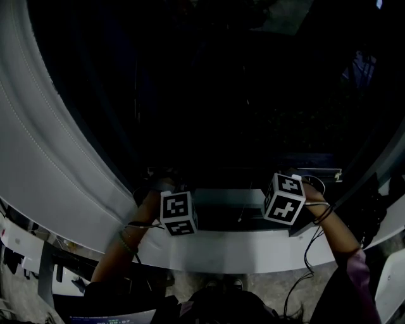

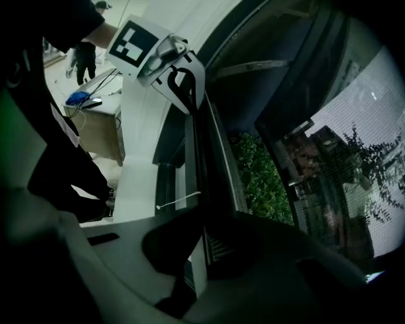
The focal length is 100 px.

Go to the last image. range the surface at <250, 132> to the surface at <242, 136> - 0.064 meters
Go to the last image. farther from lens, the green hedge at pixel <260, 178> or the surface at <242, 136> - The surface at <242, 136>
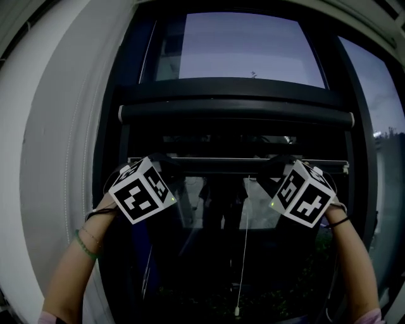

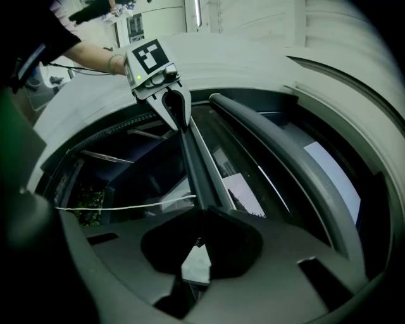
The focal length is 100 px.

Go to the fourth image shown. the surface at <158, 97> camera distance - 0.164 meters
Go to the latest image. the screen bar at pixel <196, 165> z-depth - 0.145 meters
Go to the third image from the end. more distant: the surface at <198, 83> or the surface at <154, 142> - The surface at <154, 142>
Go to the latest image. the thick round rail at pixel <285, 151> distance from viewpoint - 0.126 meters
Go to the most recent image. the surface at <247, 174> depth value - 0.136 meters
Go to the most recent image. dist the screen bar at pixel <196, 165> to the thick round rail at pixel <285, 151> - 0.146 meters
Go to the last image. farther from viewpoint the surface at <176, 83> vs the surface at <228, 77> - The surface at <228, 77>
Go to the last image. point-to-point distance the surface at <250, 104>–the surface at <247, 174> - 0.476 meters
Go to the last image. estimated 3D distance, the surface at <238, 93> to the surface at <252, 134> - 0.354 meters
